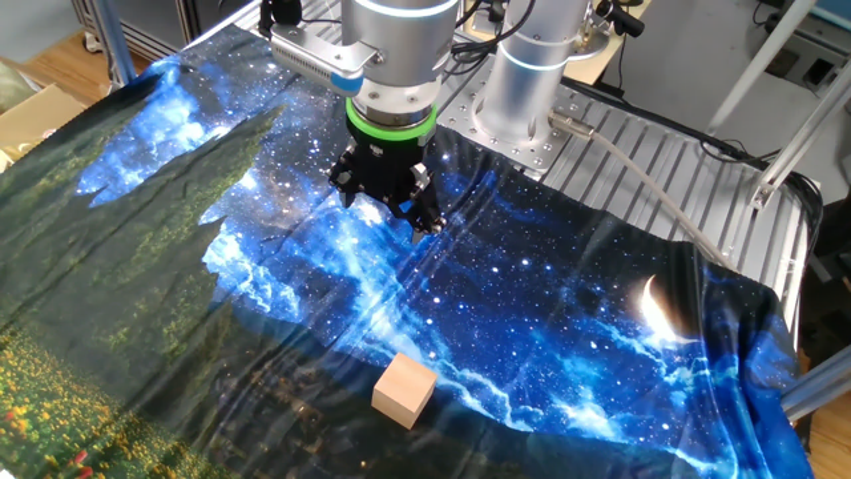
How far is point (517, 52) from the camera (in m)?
1.01
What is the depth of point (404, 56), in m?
0.50
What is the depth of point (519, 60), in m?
1.02
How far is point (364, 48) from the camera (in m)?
0.50
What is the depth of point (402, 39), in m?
0.48
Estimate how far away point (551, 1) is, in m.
0.93
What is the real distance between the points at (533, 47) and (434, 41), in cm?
54.2
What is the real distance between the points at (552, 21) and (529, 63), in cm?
8.3
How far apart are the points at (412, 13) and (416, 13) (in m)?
0.003
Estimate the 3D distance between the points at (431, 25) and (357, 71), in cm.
8.1
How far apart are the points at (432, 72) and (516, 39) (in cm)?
52.8
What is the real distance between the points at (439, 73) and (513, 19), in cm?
51.6
